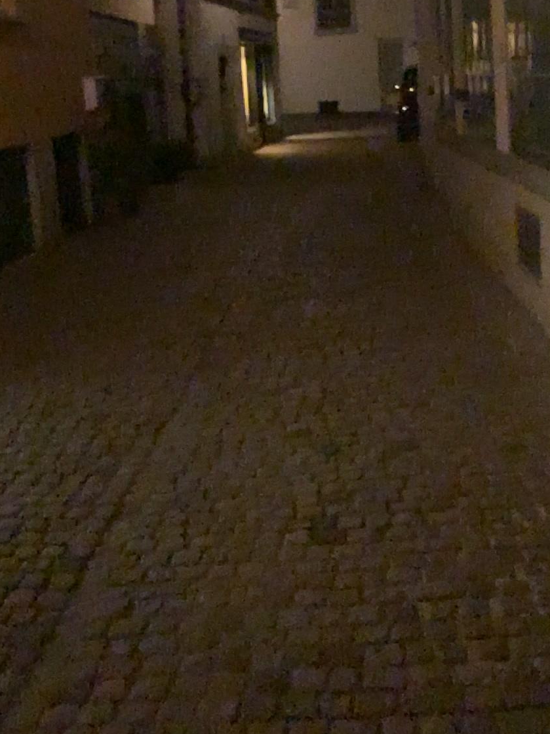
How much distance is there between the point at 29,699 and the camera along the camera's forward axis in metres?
2.78

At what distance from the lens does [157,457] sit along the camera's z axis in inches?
171

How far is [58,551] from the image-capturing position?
3.57 meters

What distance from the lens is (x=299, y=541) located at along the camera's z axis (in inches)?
138

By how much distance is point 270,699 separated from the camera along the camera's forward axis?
2.67 metres

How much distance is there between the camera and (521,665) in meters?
2.70

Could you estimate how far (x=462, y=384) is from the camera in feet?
16.0

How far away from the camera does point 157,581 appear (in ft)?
10.9

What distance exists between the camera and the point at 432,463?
13.2ft
